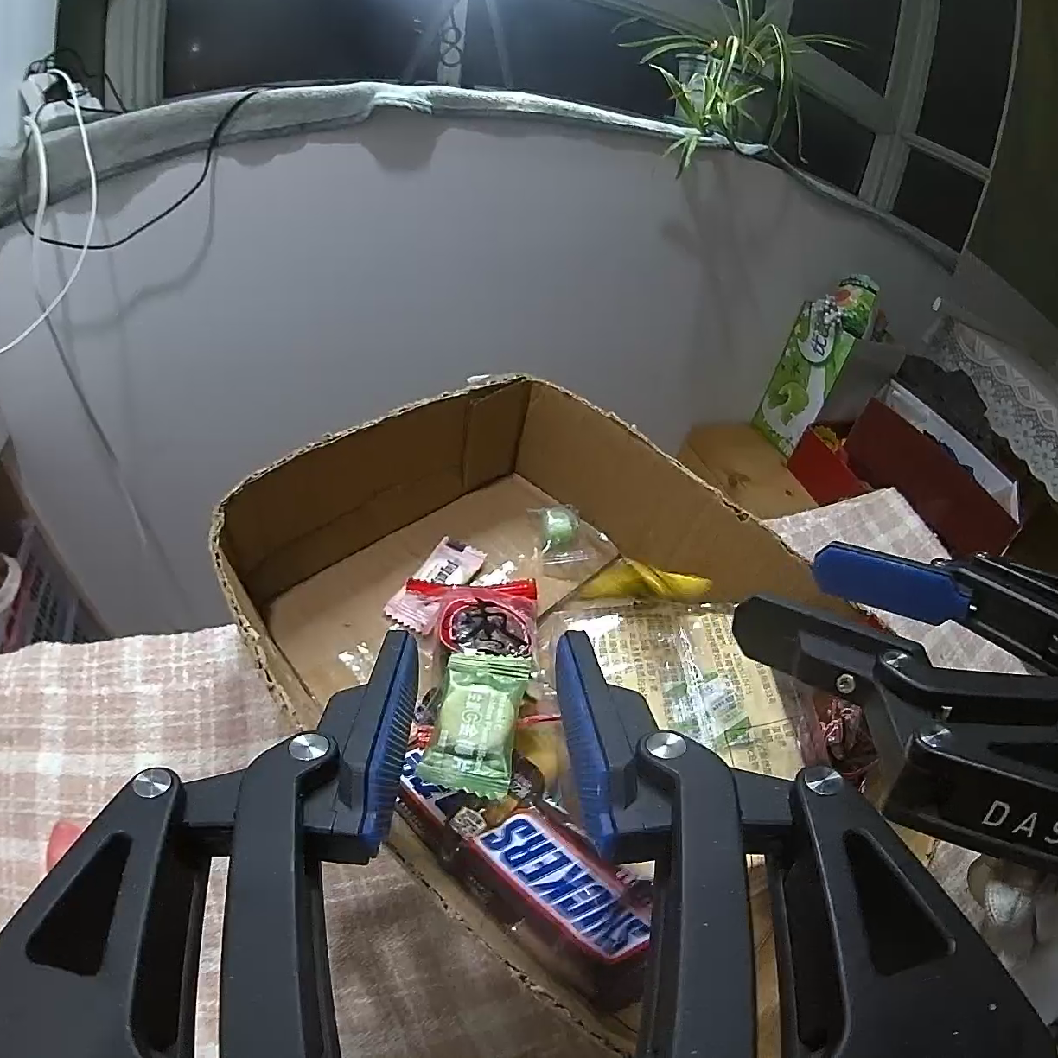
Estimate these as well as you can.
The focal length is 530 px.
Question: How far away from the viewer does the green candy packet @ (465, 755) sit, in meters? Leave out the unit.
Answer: 0.13

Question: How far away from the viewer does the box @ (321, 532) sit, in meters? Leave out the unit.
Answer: 0.22

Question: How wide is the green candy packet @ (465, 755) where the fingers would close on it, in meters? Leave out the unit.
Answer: 0.02

